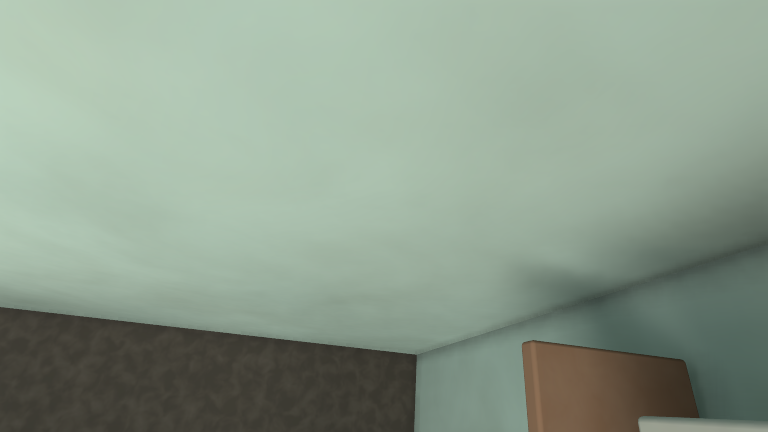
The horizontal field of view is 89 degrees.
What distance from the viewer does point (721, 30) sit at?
8.89 inches

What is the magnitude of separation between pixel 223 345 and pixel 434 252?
1.15m

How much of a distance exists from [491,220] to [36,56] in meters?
0.44

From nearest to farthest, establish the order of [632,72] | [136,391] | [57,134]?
[632,72] < [57,134] < [136,391]

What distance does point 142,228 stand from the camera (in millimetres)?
571

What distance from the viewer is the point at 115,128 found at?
0.35 m

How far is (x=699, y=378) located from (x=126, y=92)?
0.72 metres

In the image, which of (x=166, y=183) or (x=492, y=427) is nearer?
(x=166, y=183)

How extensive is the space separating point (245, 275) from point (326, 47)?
58.7 centimetres

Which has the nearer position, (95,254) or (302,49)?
(302,49)

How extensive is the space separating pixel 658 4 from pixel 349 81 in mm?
190

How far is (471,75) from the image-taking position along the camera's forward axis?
0.27m

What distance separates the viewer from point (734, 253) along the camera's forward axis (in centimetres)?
49.5

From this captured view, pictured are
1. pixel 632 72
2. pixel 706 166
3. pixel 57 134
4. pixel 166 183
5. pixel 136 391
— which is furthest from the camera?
pixel 136 391

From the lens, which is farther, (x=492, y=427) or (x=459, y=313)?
(x=492, y=427)

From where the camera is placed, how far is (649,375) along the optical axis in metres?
0.47

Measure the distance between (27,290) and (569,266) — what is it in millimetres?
1301

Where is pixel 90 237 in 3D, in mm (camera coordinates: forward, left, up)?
(622, 469, -34)

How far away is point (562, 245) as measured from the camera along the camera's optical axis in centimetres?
51.3

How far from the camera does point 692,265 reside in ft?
1.77

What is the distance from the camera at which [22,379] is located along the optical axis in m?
1.23

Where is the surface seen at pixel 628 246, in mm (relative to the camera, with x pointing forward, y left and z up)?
(500, -314, -39)

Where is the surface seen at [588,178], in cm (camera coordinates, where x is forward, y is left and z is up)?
(37.0, -19.4, 3.6)
